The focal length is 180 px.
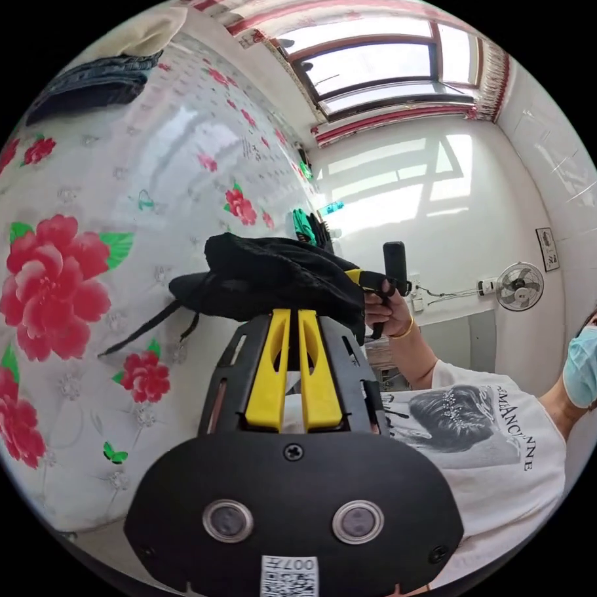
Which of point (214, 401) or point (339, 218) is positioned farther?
point (339, 218)

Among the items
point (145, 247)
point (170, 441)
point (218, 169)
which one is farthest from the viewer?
point (218, 169)

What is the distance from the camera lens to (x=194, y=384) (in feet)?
0.794

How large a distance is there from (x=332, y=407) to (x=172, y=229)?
0.357 metres

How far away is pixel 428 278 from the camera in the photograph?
125.4 centimetres

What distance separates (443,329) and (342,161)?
1.728m

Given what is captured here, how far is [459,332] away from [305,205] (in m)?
1.548

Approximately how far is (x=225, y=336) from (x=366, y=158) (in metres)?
1.842

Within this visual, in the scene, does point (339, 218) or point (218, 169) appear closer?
point (218, 169)

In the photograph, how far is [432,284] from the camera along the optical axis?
4.081ft

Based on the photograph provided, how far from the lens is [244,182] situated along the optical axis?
522 mm

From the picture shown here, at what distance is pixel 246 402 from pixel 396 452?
0.057m

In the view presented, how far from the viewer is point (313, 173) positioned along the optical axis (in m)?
1.563

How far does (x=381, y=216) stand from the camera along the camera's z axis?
4.470 feet

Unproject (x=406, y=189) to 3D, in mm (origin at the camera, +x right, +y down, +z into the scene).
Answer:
(900, -925, 1243)

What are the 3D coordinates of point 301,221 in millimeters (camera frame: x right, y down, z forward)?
(15, -353, 810)

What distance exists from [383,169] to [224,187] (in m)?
1.525

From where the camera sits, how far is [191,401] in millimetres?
226

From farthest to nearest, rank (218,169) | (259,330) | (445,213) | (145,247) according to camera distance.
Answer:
(445,213) → (218,169) → (145,247) → (259,330)

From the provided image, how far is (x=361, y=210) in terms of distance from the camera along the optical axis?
1.424m

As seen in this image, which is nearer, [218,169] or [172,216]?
[172,216]

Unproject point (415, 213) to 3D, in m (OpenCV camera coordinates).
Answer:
(0.947, -0.709, 1.245)

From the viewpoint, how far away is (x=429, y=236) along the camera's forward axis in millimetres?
1220
